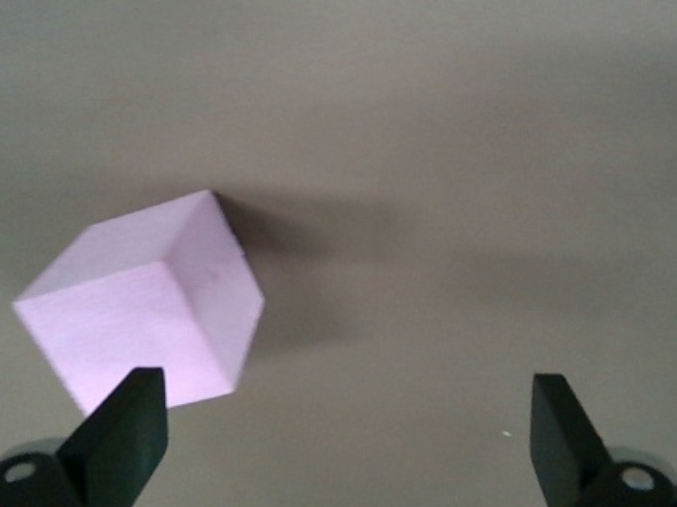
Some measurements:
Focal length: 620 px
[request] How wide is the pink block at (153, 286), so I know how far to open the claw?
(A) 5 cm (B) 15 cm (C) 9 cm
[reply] (C)
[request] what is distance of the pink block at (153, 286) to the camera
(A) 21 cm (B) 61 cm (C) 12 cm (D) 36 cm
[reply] (A)
